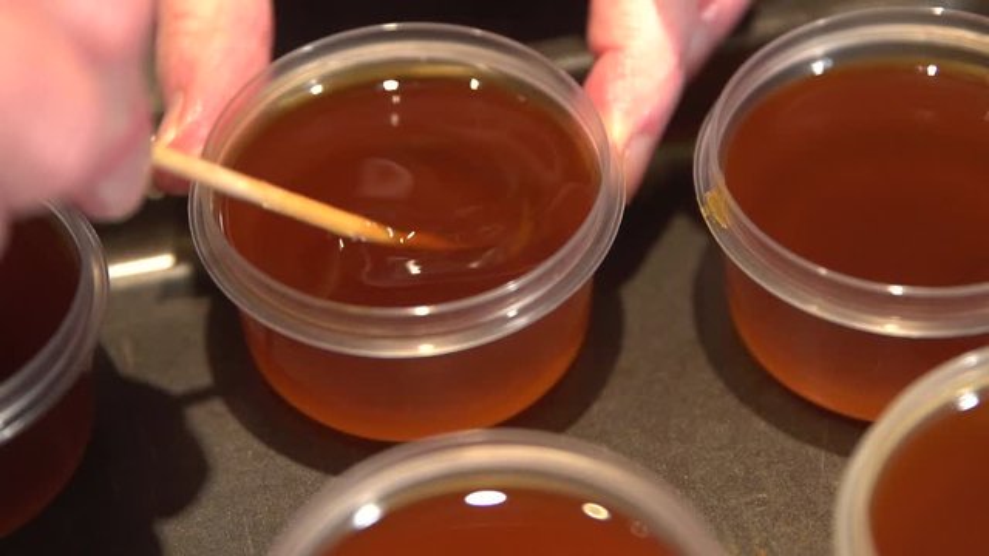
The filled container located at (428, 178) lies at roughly 466 millimeters from the camera.
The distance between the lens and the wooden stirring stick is 437 millimeters.
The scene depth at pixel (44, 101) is 349 millimeters.
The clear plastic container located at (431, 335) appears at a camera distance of 435 millimeters.
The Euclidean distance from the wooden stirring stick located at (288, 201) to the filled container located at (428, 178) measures 40 millimeters.
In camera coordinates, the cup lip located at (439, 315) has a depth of 433 millimeters.
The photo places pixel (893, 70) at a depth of 484 millimeters.
